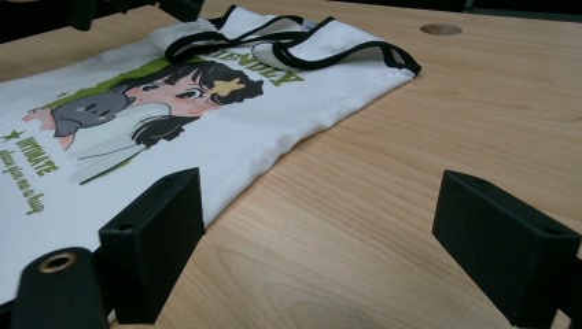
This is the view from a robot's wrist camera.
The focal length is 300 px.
Please report the distance between the lens and the surface at (x=435, y=125). Round it. Write numbers in words.
Answer:
Twenty-two centimetres
Checking: how far is the surface at (x=29, y=80) from my camera right now? Round it. Write numbers in words.
Answer:
Thirty-four centimetres
The surface at (x=332, y=113) or the surface at (x=437, y=288), farther from camera?
Answer:
The surface at (x=332, y=113)
Between the surface at (x=139, y=229) and the surface at (x=334, y=14), which is nearer the lens?
Answer:
The surface at (x=139, y=229)
